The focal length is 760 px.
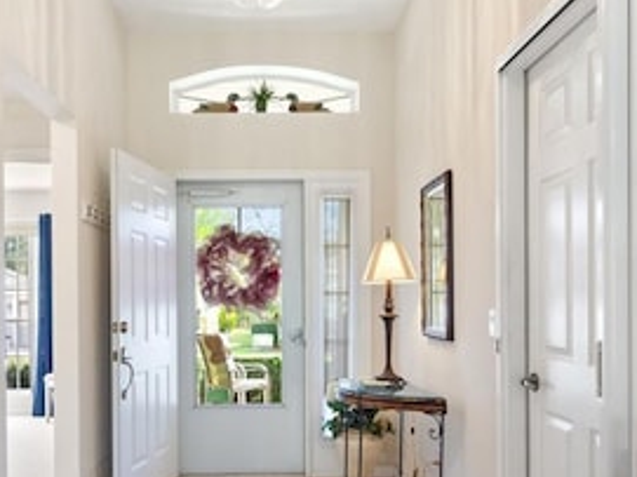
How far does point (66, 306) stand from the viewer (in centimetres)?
373

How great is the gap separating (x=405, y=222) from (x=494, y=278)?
1.80 meters

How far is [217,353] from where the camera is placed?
16.7 feet

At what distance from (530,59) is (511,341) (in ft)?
3.26

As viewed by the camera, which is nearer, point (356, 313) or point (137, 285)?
point (137, 285)

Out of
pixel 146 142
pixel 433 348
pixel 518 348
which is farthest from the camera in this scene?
pixel 146 142

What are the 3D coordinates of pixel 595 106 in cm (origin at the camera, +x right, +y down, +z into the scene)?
(79, -37, 224)

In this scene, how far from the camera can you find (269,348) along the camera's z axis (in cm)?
510

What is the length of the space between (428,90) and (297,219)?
4.68 ft

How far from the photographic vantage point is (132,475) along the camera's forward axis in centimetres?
411

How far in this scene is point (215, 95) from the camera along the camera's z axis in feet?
17.5

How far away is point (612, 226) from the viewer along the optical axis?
188cm

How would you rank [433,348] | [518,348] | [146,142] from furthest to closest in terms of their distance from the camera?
[146,142], [433,348], [518,348]

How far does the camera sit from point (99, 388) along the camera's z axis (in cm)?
415

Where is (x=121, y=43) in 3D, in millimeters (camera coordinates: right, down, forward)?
(-1270, -1236, 4872)

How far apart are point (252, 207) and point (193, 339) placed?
98 cm

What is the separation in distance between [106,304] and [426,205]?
1915 millimetres

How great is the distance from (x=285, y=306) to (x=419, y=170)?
4.55 ft

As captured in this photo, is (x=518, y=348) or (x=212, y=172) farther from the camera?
(x=212, y=172)

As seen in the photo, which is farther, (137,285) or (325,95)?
(325,95)

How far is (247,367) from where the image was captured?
16.7 feet

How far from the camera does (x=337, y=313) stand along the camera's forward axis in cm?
509

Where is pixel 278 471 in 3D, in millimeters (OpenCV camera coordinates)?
(-278, 1593, 5043)
